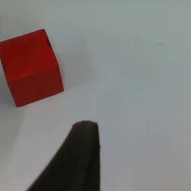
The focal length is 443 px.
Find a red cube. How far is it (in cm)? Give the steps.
Location: (29, 68)
Opposite edges: (20, 36), (41, 99)
Size in pixels = √((41 - 20)² + (99 - 36)²) = 66 px
True size ≈ 6.7 cm
Depth = focal length · true size / size in pixels = 443 · 6.7 / 66 = 45.0 cm
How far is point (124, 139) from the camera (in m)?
0.41
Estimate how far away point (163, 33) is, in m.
0.49
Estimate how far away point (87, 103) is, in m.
0.44
